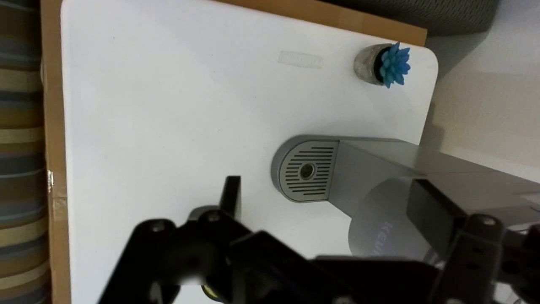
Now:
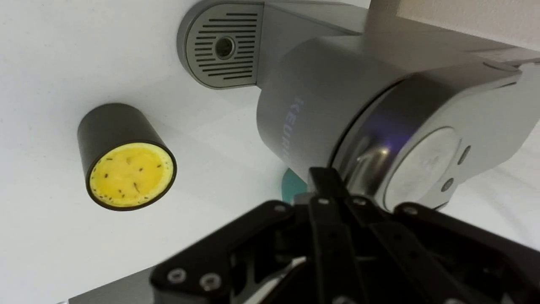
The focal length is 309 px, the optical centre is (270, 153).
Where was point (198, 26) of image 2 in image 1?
[291, 156]
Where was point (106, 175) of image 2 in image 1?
hidden
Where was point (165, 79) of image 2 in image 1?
[257, 192]
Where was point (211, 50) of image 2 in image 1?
[297, 172]
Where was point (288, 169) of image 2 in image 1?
hidden
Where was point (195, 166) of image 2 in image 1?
hidden
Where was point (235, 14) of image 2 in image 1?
[318, 148]
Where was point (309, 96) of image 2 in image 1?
[396, 222]
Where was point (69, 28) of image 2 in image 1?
[203, 155]
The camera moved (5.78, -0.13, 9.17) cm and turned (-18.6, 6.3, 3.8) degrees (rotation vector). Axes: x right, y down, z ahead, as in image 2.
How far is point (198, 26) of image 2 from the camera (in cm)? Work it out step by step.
Match in image 1: (291, 156)
Lens distortion: small
With the camera's turn undone = (291, 156) rotated by (18.6, -6.3, -3.8) degrees = (254, 52)
Parallax in x = 254 - 198 = 56 px
Pixels from centre = 254 - 270 = -16 px
Depth = (focal length · move right - pixels from centre · move ahead) / parallax = (309 · 5.78 - (-16) · 9.17) / 56 = (1786.02 - (-146.72)) / 56 = 1932.74 / 56 = 34.5 cm
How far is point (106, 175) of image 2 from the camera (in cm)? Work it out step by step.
Match in image 1: hidden, so can't triangulate
Estimated depth ≈ 31.3 cm
